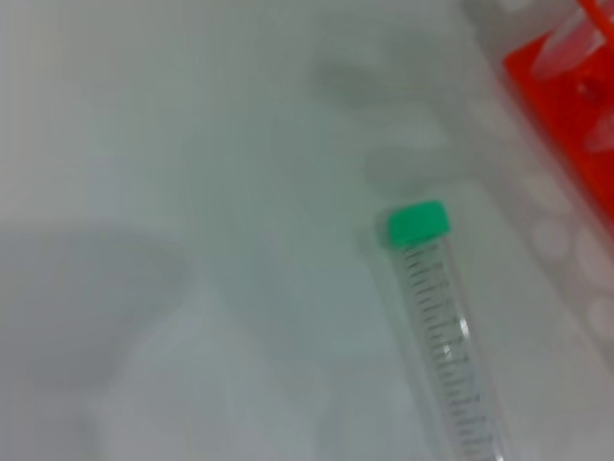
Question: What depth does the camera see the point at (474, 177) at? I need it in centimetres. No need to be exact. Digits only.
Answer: 27

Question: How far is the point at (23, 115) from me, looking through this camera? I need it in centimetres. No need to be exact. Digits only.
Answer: 23

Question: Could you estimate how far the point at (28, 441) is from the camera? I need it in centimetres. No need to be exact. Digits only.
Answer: 20

